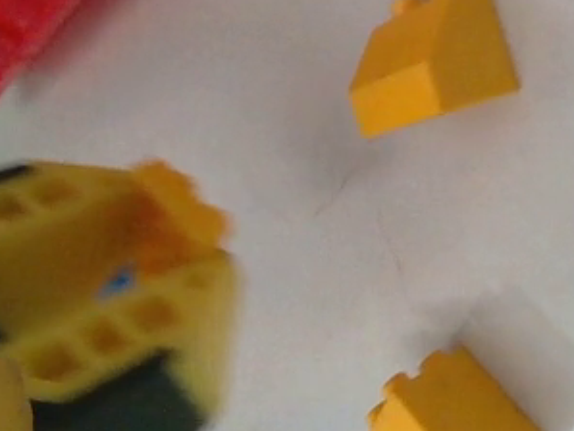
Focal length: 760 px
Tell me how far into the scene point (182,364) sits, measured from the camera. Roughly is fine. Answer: 18 cm
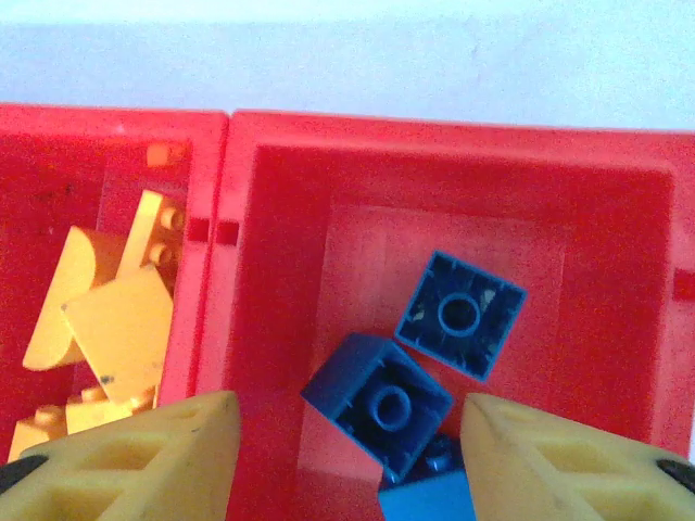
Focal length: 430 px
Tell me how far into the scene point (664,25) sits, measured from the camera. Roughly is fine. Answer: 17 cm
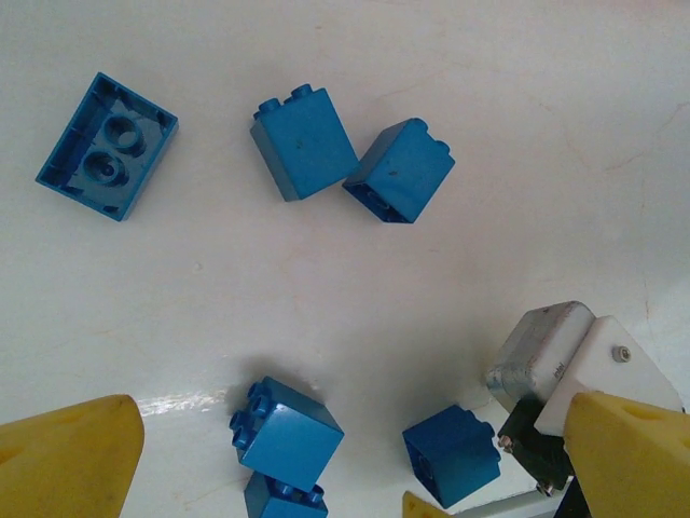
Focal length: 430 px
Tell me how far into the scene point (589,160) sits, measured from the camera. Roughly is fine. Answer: 28 cm
